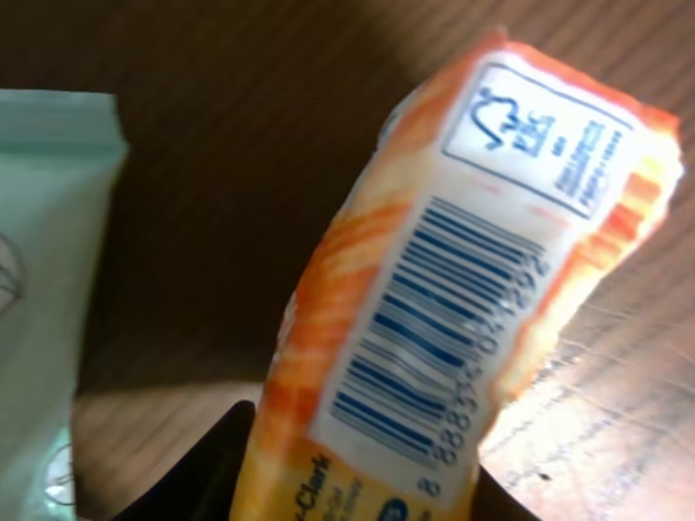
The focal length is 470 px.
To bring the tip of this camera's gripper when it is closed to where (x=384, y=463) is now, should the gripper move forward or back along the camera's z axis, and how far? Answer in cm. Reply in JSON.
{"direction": "back", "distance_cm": 3.8}

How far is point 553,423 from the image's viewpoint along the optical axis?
0.411ft

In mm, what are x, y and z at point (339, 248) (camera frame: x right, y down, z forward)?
(-1, -2, 62)

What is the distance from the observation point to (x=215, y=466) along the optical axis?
0.220ft

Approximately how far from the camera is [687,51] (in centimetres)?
10.6

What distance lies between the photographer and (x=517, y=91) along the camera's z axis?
2.30 inches

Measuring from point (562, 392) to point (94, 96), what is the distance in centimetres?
12.9

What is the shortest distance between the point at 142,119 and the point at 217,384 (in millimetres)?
61

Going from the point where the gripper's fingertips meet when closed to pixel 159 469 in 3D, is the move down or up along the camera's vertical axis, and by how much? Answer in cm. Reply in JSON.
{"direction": "down", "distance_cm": 1.8}

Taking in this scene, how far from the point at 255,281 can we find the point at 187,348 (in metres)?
0.022

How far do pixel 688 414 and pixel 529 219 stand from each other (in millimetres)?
112

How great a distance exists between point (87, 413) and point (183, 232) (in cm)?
4.9

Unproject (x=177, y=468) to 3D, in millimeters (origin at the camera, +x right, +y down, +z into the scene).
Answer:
(-24, 30, 66)

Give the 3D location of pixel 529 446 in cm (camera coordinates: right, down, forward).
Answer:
(4.8, 4.9, 12.6)

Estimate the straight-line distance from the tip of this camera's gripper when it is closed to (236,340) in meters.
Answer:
0.028

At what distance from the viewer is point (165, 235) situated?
3.89 inches

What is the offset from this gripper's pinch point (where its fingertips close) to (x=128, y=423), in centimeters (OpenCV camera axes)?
(-4.6, 0.5, 1.3)

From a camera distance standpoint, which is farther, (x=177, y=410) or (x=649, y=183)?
(x=177, y=410)

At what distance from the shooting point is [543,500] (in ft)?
0.431

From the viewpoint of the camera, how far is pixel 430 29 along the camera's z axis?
0.317 feet

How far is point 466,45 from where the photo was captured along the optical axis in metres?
0.098

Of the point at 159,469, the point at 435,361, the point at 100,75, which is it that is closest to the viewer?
the point at 435,361

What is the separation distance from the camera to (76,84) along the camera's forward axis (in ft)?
0.293

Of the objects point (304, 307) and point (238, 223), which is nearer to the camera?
point (304, 307)

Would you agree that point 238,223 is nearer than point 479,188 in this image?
No

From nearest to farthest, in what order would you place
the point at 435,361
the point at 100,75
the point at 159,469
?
1. the point at 435,361
2. the point at 100,75
3. the point at 159,469

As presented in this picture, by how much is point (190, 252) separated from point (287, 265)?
2.1 cm
